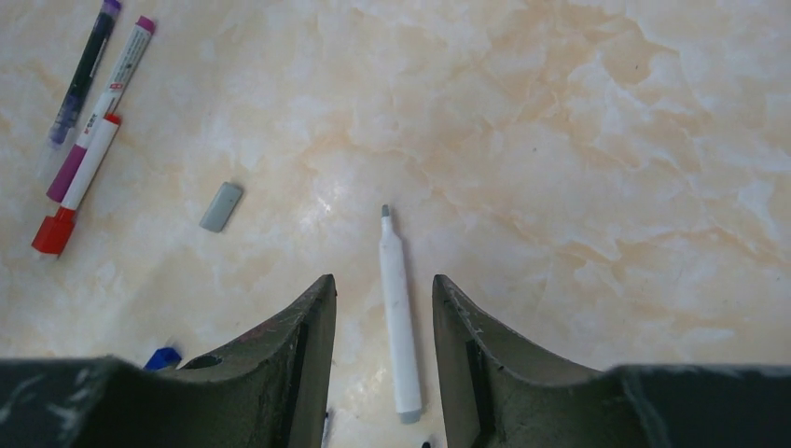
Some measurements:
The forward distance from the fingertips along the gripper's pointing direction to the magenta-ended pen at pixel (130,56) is 0.187 meters.
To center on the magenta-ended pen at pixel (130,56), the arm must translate left.
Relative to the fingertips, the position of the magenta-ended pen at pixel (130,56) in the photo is higher.
